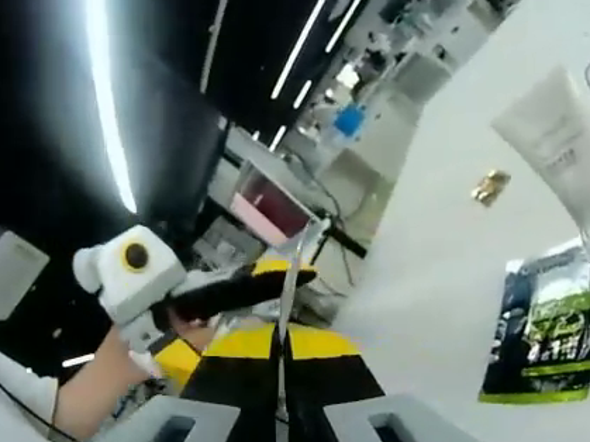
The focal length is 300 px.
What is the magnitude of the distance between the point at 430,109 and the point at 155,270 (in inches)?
43.32

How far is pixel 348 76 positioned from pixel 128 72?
4909 mm

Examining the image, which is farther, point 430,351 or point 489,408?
point 430,351

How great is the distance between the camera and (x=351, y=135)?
302.8cm

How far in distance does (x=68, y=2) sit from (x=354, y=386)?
2.27 meters

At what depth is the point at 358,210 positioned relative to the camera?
374.4 cm

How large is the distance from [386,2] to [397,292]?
16.851 ft

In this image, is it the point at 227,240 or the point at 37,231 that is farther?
the point at 227,240

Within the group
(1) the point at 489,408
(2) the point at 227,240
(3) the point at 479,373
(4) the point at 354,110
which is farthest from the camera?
(2) the point at 227,240

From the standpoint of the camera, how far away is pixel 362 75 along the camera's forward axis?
4.67 m

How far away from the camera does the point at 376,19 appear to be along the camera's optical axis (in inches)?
160.16

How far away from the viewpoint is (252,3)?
9.540 feet

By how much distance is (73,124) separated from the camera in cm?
192.1

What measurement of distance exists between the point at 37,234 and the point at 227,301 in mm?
3290

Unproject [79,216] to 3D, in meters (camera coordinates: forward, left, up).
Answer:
(2.683, 2.367, 0.003)

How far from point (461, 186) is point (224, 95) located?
433.9 centimetres

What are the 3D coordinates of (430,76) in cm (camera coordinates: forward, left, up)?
(167.3, -91.3, 93.5)

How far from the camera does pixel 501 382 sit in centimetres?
19.5

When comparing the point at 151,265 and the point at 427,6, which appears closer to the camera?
the point at 151,265

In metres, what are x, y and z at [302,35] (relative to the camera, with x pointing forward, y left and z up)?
(4.136, -0.143, 2.954)

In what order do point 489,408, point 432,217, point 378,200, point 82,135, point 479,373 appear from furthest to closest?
point 378,200, point 82,135, point 432,217, point 479,373, point 489,408

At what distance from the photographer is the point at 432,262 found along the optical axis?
0.45 meters

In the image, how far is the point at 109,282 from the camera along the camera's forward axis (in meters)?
0.20
